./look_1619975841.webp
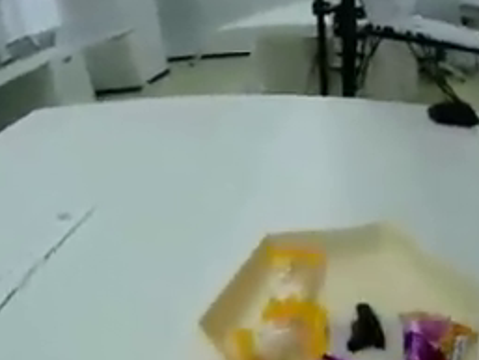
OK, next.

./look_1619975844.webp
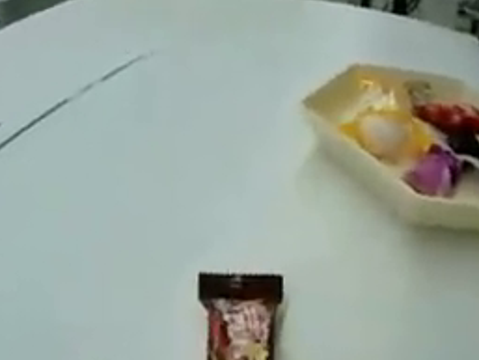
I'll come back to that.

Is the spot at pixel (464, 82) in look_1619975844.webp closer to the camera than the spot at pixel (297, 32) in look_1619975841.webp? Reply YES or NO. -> YES.
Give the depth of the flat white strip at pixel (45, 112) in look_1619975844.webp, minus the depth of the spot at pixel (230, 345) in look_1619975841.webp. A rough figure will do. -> 8 centimetres.
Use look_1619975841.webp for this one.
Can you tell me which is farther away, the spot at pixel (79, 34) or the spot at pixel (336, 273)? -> The spot at pixel (79, 34).
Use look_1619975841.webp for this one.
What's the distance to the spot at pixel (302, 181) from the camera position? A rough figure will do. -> 49 centimetres.
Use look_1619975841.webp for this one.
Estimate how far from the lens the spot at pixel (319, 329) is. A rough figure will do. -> 26 centimetres.
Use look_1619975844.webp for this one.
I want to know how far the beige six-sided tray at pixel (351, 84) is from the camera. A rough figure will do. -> 33 centimetres.
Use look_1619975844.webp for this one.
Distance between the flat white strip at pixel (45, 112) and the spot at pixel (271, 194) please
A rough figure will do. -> 25 centimetres.
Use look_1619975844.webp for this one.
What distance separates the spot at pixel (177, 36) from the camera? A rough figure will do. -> 54 centimetres.
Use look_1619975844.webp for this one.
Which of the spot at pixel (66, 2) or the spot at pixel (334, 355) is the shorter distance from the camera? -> The spot at pixel (334, 355).
